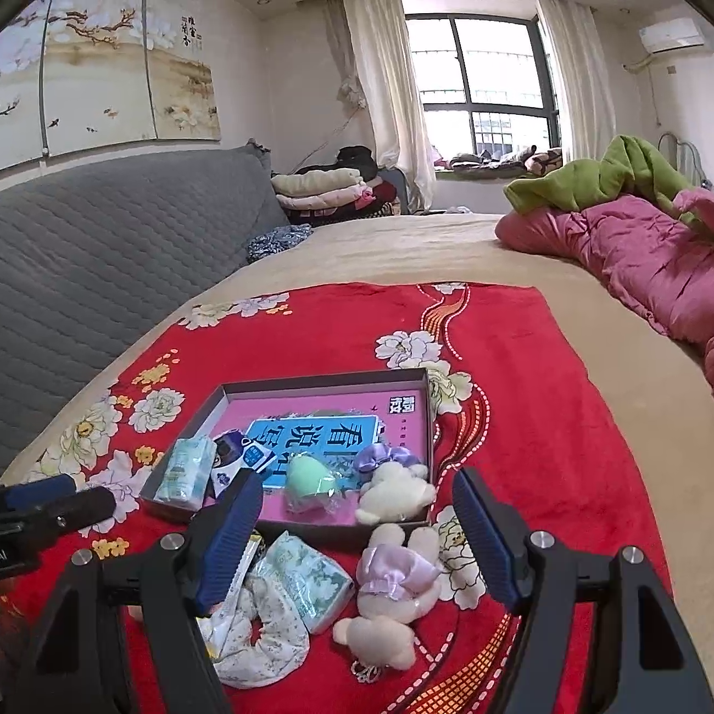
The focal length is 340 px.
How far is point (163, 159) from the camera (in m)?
0.904
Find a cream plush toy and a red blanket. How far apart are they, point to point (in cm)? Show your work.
Cream plush toy: at (397, 492), depth ≈ 24.6 cm
Red blanket: at (523, 415), depth ≈ 35.1 cm
Difference in the image plane ≈ 16.4 cm
Depth difference = 35.1 - 24.6 = 10.5 cm
Total distance = √(difference in the image plane² + depth difference²) = √(16.4² + 10.5²) = 19.5 cm
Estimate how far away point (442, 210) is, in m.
2.318
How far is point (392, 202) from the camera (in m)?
2.040
